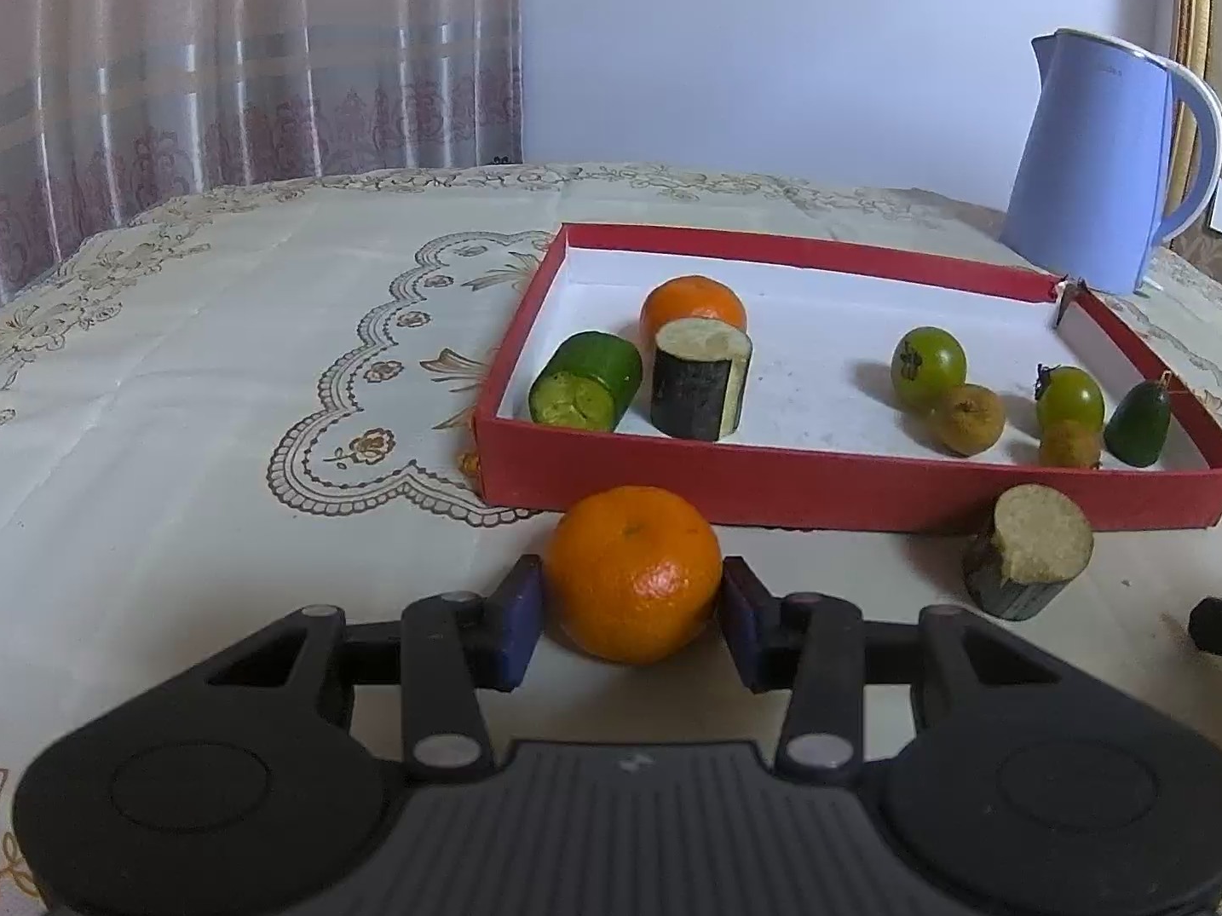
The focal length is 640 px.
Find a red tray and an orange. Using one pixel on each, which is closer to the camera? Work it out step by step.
Red tray: at (824, 485), depth ≈ 18.1 cm
Orange: at (634, 574), depth ≈ 13.1 cm
Compare the depths: 13.1 < 18.1
Answer: orange
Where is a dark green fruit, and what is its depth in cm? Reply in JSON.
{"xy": [1139, 425], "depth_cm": 22.2}
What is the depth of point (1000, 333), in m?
0.331
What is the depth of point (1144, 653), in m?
0.147
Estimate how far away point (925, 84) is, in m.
0.936
